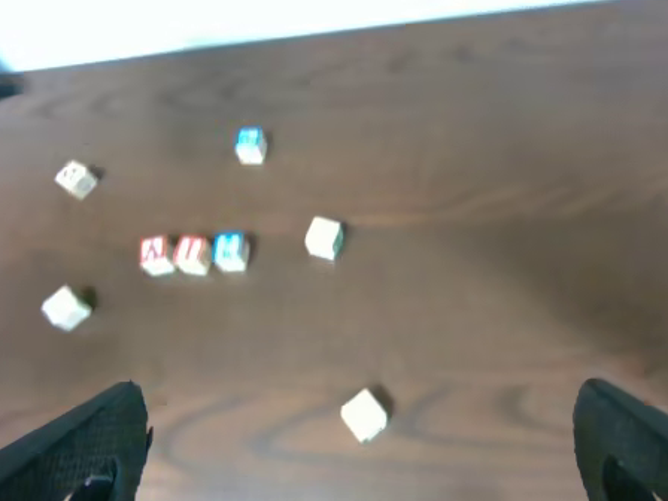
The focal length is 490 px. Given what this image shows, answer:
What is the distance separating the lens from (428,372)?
46.4cm

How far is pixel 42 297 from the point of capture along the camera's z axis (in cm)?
57.8

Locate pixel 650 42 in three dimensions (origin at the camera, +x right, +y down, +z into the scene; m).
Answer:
(0.414, -0.272, 0.606)

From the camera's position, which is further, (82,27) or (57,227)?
(82,27)

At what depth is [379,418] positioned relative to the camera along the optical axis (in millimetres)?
426

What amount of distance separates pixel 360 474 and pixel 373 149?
36.7cm

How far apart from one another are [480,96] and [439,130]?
0.253ft

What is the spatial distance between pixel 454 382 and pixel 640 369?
0.170 metres

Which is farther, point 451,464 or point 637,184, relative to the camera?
point 637,184

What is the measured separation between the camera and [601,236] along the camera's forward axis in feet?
1.629

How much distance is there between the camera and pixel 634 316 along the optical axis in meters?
0.453

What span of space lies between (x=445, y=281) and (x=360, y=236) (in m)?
0.108

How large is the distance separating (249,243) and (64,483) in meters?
0.499

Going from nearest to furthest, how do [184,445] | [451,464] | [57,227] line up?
1. [451,464]
2. [184,445]
3. [57,227]

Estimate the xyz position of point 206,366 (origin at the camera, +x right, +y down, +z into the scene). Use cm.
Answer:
(-13.1, 11.9, 50.6)

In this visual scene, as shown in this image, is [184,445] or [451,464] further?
[184,445]

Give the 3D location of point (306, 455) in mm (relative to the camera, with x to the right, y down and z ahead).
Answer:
(-25, 189, 449)

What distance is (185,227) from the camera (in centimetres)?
59.1

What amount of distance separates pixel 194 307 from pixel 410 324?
237 mm

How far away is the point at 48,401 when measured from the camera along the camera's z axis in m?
0.516

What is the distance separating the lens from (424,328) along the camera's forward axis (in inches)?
19.09

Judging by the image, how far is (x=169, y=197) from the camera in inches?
24.30

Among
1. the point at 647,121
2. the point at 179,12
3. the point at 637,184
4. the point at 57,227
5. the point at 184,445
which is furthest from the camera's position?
the point at 179,12
